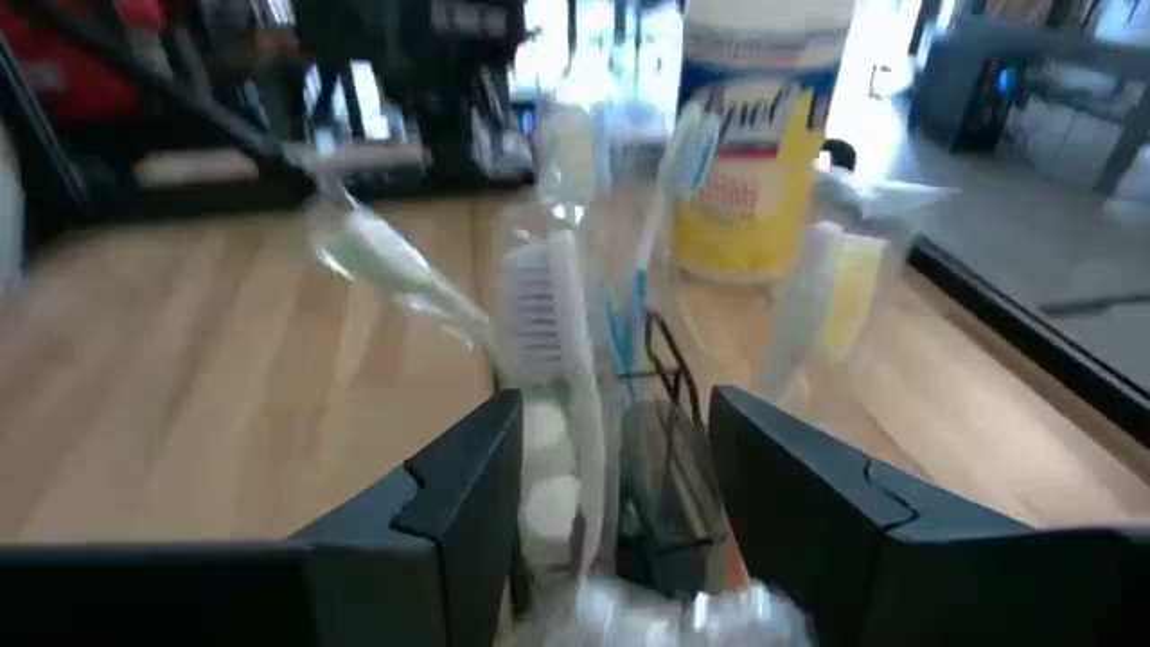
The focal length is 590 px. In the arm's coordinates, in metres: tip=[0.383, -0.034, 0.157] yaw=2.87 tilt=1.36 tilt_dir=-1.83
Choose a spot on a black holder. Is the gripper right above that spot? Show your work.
Black holder: pixel (656, 441)
Spot straight below the gripper: below the image
Gap right in the image ≈ 0.016 m
Gap up in the image ≈ 0.066 m
Image right, in the arm's axes = (cos(yaw), sin(yaw)) = (cos(2.87), sin(2.87)) = (-0.963, 0.268)
Image up, in the arm's axes = (-sin(yaw), cos(yaw)) = (-0.268, -0.963)
Move = gap right · image right + gap up · image up = 0.016 · (-0.963, 0.268) + 0.066 · (-0.268, -0.963) = (-0.033, -0.059) m
Target = tip + move = (0.383, -0.034) + (-0.033, -0.059) = (0.350, -0.093) m
Length of the move = √((-0.033)² + (-0.059)²) = 0.068 m
Lined up (within 0.02 m)? 0.068 ≥ 0.02, so no
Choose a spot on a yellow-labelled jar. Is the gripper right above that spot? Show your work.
Yellow-labelled jar: pixel (755, 144)
Spot straight below the gripper: below the image
Gap right in the image ≈ 0.107 m
Gap up in the image ≈ 0.297 m
Image right, in the arm's axes = (cos(yaw), sin(yaw)) = (cos(2.87), sin(2.87)) = (-0.963, 0.268)
Image up, in the arm's axes = (-sin(yaw), cos(yaw)) = (-0.268, -0.963)
Move = gap right · image right + gap up · image up = 0.107 · (-0.963, 0.268) + 0.297 · (-0.268, -0.963) = (-0.183, -0.257) m
Target = tip + move = (0.383, -0.034) + (-0.183, -0.257) = (0.200, -0.291) m
Length of the move = √((-0.183)² + (-0.257)²) = 0.315 m
Lined up (within 0.02 m)? 0.315 ≥ 0.02, so no
